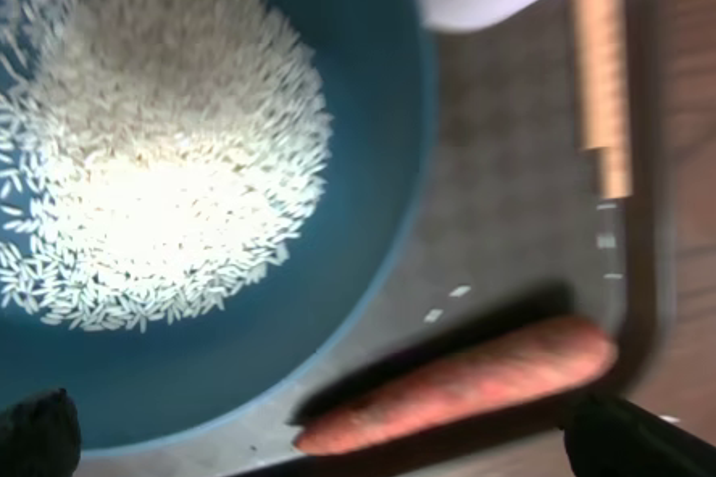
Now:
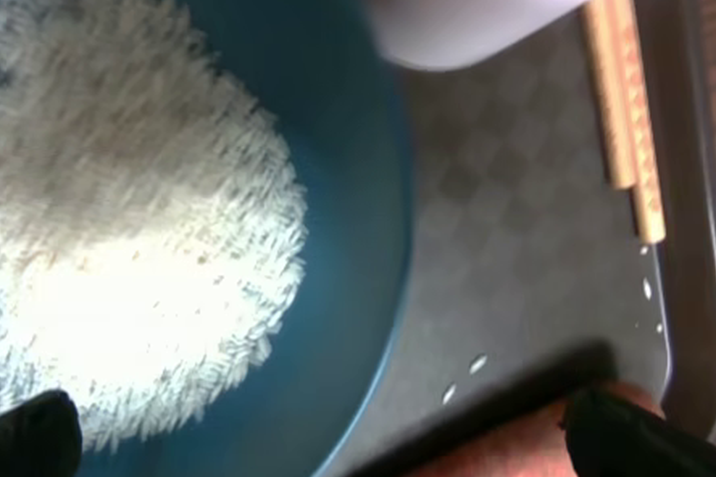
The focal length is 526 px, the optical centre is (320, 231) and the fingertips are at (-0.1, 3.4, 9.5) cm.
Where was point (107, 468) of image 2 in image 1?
[135, 344]
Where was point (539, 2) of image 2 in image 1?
out of view
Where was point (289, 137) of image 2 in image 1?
[323, 71]
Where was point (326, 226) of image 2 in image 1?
[348, 150]
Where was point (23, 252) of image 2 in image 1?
[84, 144]
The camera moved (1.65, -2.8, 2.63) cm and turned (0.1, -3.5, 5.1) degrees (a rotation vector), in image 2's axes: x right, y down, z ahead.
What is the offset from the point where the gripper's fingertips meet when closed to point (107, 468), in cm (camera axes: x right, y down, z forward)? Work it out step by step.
Match in image 1: (135, 344)
Lens distortion: small
With the camera's turn undone = (135, 344) rotated by (-0.1, 3.5, -5.1) degrees = (181, 357)
Parallax in y = 357 - 468 = -111 px
Pixels from centre = 357 - 231 = 126 px
Depth = (focal length * move down - pixels from centre * move ahead) / parallax = (526 * (-2.8) - 126 * 2.63) / (-111) = (-1472.8 - 331.38) / (-111) = -1804.18 / (-111) = 16.3 cm
Right of the camera = (x - centre x) * depth / focal length = (107 - 320) * 16.3 / 526 = -6.6 cm
Down from the camera = (y - centre y) * depth / focal length = (468 - 231) * 16.3 / 526 = 7.3 cm
From the fingertips = (right, down, depth) - fingertips = (-6.6, 7.3, 16.3) - (-0.1, 3.4, 9.5) = (-6.5, 3.9, 6.8) cm
Between the fingers? no
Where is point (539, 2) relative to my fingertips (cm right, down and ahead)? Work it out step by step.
Match in image 1: out of view, so can't triangulate
Estimated depth: about 11.2 cm
Right of the camera = (x - centre x) * depth / focal length = (539 - 320) * 11.2 / 526 = 4.7 cm
Down from the camera = (y - centre y) * depth / focal length = (2 - 231) * 11.2 / 526 = -4.9 cm
From the fingertips = (right, down, depth) - fingertips = (4.7, -4.9, 11.2) - (-0.1, 3.4, 9.5) = (4.8, -8.3, 1.7) cm
Between the fingers? no
